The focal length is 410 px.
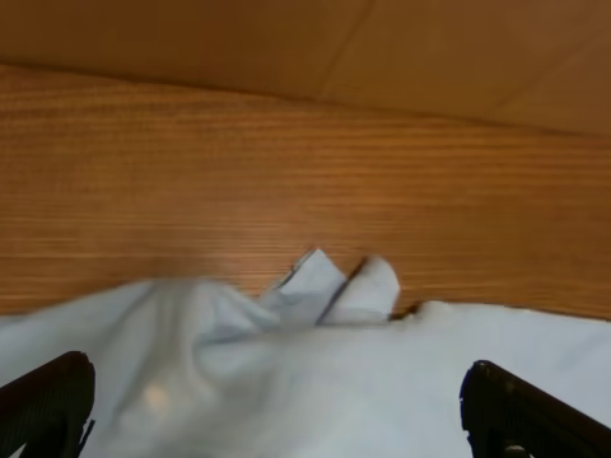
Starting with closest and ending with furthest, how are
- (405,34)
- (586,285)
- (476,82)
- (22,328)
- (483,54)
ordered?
1. (22,328)
2. (405,34)
3. (483,54)
4. (476,82)
5. (586,285)

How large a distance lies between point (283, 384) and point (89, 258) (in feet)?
0.442

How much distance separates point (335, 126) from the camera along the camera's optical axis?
0.996ft

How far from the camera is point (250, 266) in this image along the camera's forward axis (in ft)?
0.844

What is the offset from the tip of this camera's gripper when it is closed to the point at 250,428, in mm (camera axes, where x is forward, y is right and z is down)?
(138, -25, 79)

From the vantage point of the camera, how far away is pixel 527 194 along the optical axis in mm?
341

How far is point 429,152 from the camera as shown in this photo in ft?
1.060

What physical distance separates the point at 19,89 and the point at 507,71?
1.024 ft

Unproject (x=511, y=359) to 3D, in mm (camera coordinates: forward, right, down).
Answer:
(296, 143, 91)

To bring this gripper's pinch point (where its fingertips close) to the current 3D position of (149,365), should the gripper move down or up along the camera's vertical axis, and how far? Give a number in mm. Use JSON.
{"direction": "down", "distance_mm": 43}

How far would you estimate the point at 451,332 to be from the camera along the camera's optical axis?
28.7 centimetres

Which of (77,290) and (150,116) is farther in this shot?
(150,116)

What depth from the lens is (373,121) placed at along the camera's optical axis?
0.315 m

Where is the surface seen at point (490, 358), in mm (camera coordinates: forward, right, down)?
(292, 127, 89)

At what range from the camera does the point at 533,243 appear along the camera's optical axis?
1.082ft

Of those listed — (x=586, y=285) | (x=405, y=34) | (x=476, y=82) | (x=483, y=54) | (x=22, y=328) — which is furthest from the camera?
(x=586, y=285)

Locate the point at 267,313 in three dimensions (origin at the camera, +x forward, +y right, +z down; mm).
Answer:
(253, -23, 52)

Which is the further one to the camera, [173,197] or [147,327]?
[173,197]

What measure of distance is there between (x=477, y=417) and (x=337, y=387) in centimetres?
17.3

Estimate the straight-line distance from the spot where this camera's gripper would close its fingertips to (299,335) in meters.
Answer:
0.164

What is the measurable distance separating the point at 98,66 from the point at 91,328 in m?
0.162

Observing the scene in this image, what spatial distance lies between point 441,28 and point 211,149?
0.507 feet

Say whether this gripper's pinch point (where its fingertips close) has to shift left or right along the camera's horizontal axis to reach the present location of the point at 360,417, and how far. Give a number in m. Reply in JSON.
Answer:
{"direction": "right", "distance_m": 0.040}

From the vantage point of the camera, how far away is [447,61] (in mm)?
267

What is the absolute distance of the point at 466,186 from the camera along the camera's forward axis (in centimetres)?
32.5

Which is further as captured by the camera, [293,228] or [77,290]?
[293,228]

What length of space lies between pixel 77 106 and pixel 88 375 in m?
0.215
